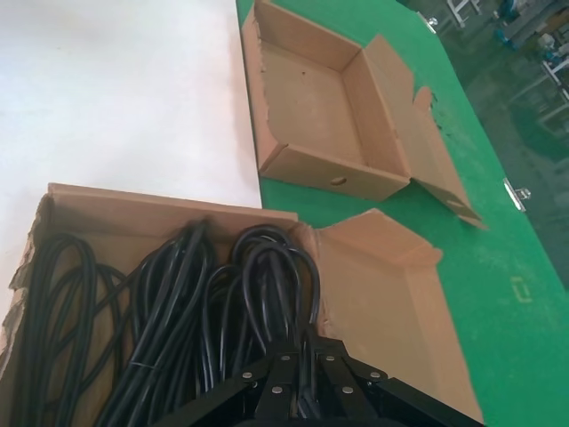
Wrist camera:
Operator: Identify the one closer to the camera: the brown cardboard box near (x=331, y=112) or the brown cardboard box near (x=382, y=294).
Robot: brown cardboard box near (x=382, y=294)
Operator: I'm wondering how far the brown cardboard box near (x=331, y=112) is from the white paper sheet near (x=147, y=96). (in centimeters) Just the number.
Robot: 24.7
